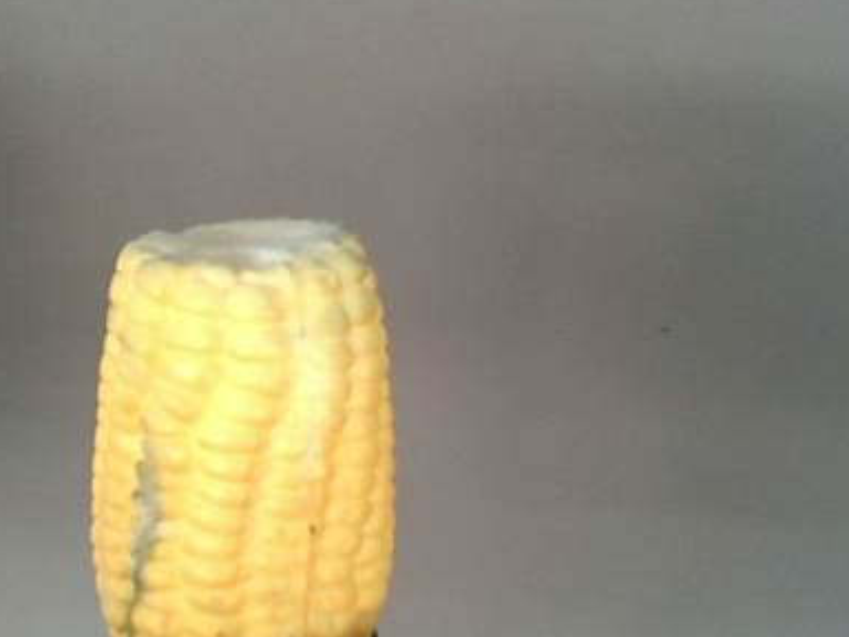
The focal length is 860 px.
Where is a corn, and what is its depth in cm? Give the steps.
Pixel: (246, 439)
Opposite edges: (93, 546), (390, 546)
Span in the image = 390 - 93 = 297 px
Actual span ~ 4.4 cm
Depth = focal length * actual span / span in the image = 860 * 4.4 / 297 = 12.7 cm
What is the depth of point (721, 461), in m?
0.447
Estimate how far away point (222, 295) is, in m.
0.114
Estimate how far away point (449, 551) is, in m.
0.494
